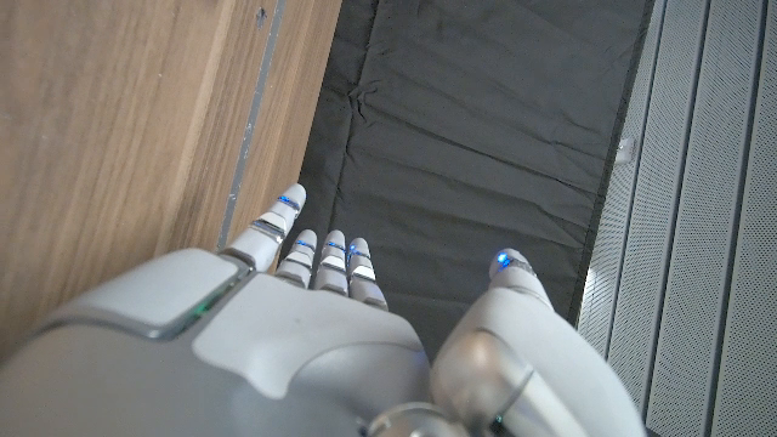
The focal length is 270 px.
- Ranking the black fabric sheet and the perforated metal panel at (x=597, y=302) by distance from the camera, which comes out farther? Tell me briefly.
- The farther one is the perforated metal panel.
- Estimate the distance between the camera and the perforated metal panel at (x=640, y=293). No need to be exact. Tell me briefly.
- It's about 1231 millimeters away.
